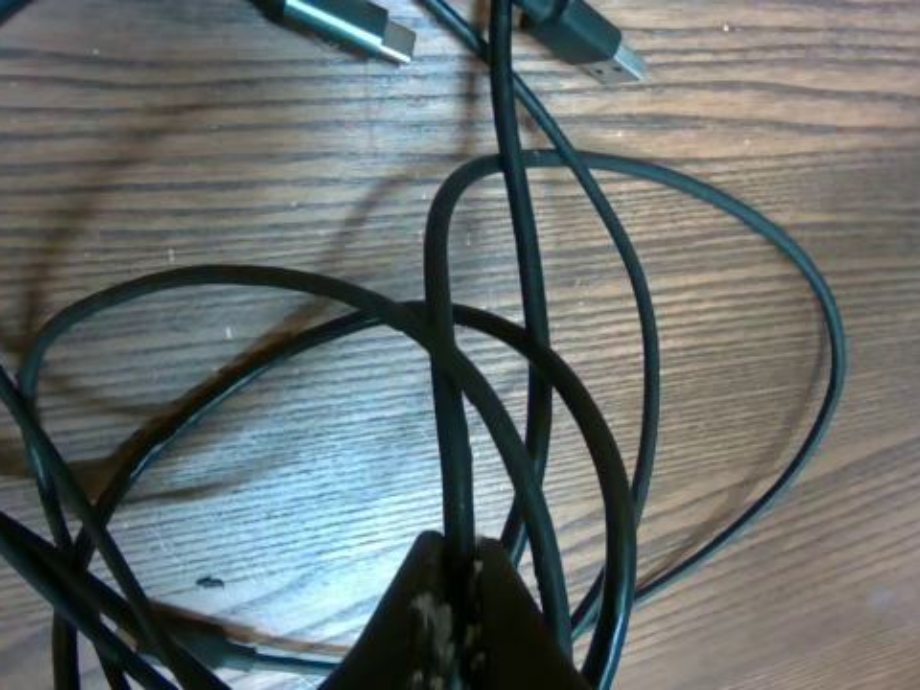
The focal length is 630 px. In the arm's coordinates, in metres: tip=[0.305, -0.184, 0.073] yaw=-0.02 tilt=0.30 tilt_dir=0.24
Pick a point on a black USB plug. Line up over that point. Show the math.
Black USB plug: at (568, 31)
Spot straight below the gripper: (377, 360)
Gap right in the image ≈ 0.041 m
Gap up in the image ≈ 0.081 m
Image right, in the arm's axes = (cos(yaw), sin(yaw)) = (cos(-0.02), sin(-0.02)) = (1.000, -0.020)
Image up, in the arm's axes = (-sin(yaw), cos(yaw)) = (0.020, 1.000)
Move = gap right × image right + gap up × image up = 0.041 × (1.000, -0.020) + 0.081 × (0.020, 1.000) = (0.043, 0.080) m
New position = tip + move = (0.305, -0.184) + (0.043, 0.080) = (0.348, -0.104) m
Length of the move = √(0.043² + 0.080²) = 0.091 m
Lined up to begin with (within 0.02 m)? 0.091 ≥ 0.02, so no
